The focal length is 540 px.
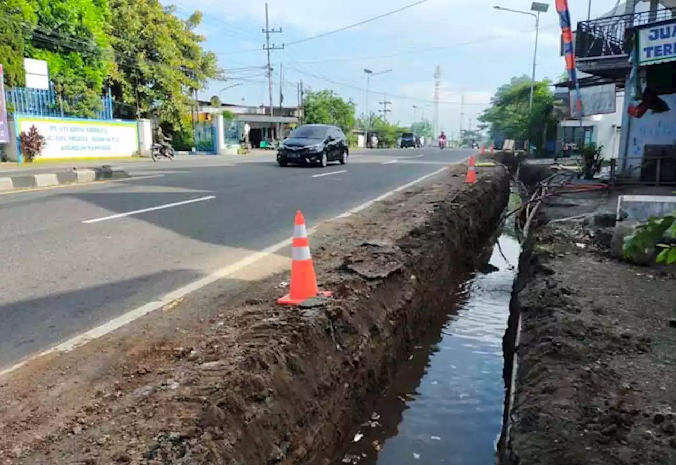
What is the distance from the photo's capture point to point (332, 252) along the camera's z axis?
5863 mm

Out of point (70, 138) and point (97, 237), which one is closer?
point (97, 237)

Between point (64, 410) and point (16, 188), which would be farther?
point (16, 188)

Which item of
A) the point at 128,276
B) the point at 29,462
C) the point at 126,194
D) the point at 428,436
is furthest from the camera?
the point at 126,194

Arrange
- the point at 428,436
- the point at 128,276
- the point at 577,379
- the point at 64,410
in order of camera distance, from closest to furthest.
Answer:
the point at 64,410 → the point at 577,379 → the point at 428,436 → the point at 128,276

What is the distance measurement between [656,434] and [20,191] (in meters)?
11.3

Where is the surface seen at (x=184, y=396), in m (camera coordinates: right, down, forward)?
(-0.73, 0.78, 2.57)

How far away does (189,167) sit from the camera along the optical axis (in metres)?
17.7

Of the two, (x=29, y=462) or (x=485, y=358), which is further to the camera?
(x=485, y=358)

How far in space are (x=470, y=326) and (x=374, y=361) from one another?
2432mm

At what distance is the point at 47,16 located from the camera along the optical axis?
23927 mm

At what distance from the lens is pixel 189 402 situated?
2.51 m

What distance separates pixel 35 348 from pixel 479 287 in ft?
19.7

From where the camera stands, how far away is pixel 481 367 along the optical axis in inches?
203

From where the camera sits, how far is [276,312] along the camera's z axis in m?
3.75

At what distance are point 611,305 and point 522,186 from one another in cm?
1725

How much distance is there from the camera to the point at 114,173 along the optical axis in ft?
44.5

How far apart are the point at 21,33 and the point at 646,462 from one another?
25.9 meters

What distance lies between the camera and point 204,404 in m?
2.48

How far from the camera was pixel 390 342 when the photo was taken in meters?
4.58

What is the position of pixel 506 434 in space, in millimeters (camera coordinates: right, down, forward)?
(992, 1188, 3179)

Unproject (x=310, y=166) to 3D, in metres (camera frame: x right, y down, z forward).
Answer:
(-0.94, -2.24, 18.20)

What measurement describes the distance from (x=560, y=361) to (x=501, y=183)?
40.2 feet
